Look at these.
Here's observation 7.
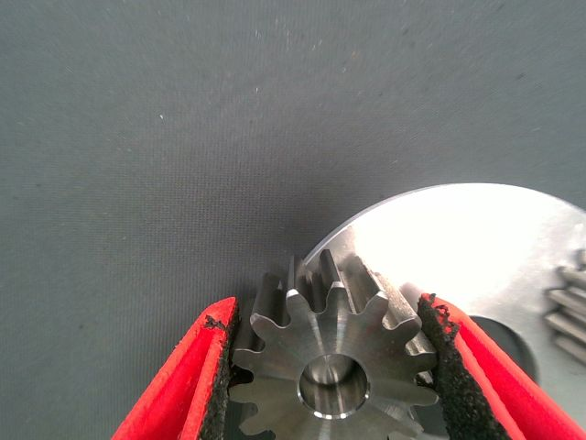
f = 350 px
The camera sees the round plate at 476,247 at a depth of 109 mm.
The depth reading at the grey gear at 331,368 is 86 mm.
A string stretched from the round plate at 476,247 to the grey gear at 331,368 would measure 60 mm.
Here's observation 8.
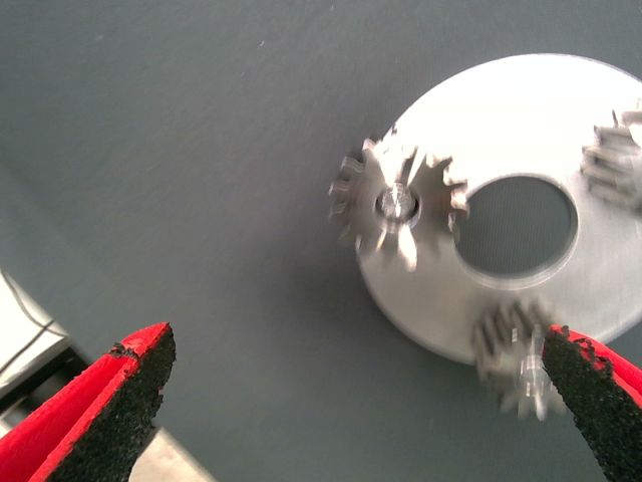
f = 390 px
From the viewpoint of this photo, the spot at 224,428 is 243 mm away.
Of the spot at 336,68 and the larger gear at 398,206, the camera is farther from the spot at 336,68.
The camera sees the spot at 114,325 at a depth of 225 mm.
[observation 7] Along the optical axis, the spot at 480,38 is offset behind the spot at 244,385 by 31 mm.
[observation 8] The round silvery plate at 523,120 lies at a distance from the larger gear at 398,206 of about 59 mm.
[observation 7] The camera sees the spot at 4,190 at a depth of 118 mm.
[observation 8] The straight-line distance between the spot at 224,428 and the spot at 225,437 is 8 mm.
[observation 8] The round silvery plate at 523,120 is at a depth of 140 mm.
